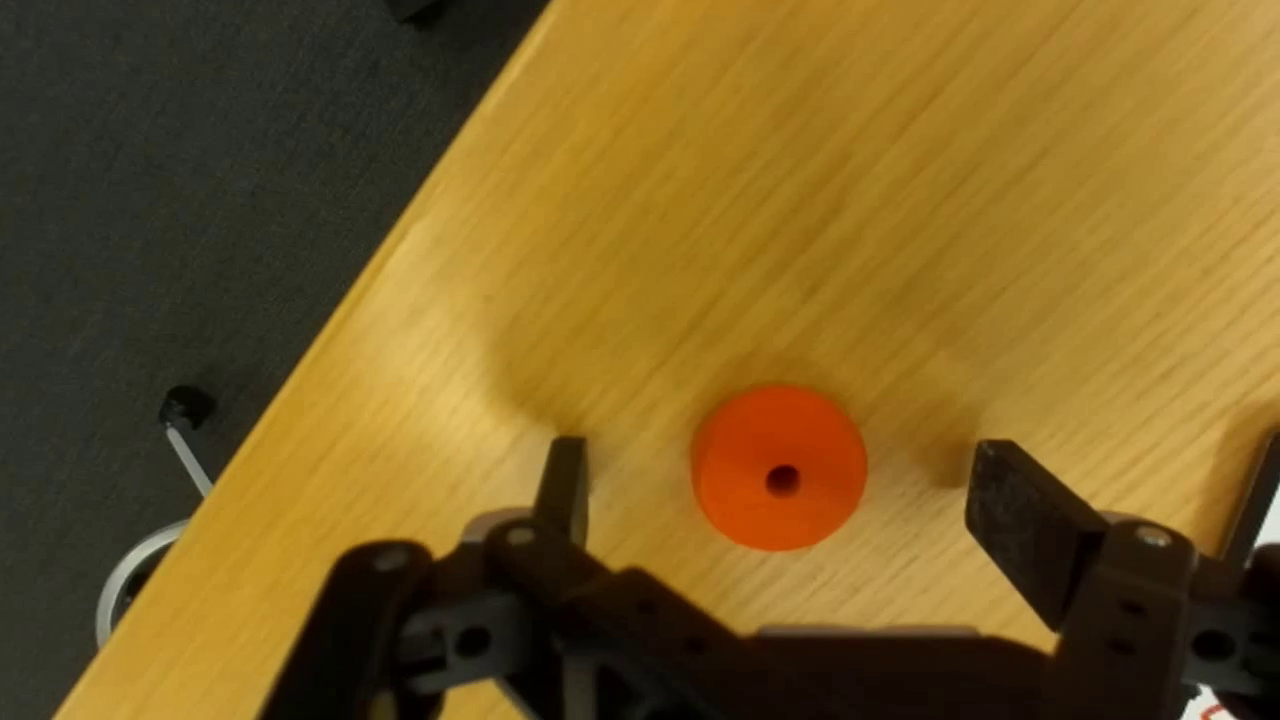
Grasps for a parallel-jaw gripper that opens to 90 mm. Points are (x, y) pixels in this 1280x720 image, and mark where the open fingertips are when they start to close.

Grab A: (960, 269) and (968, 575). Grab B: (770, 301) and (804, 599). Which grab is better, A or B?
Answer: B

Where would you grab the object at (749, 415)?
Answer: [[650, 510], [910, 416]]

